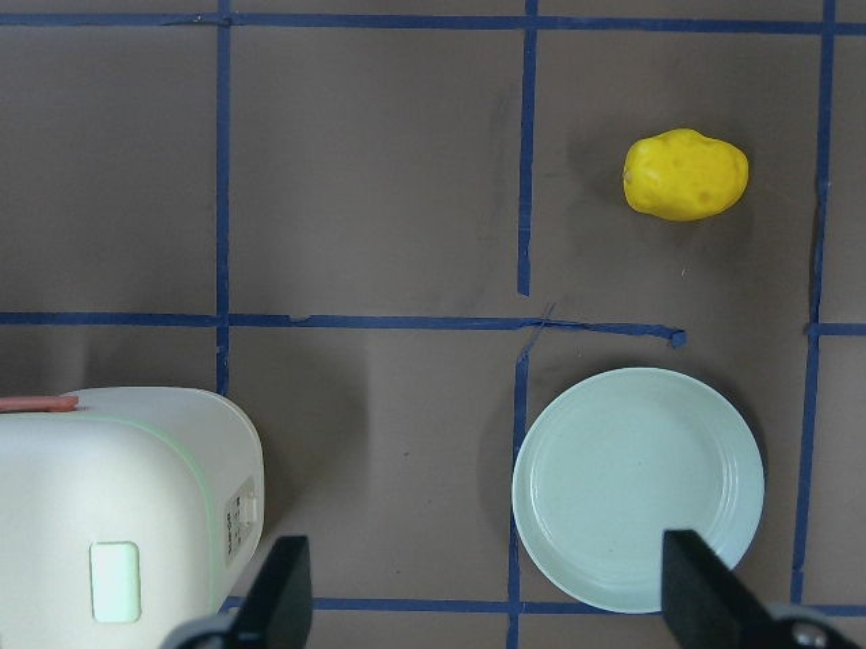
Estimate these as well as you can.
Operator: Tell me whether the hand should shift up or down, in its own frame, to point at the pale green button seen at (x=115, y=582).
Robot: down
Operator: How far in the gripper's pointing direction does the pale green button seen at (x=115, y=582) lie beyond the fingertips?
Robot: approx. 16.4 cm
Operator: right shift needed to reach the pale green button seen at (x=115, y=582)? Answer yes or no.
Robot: no
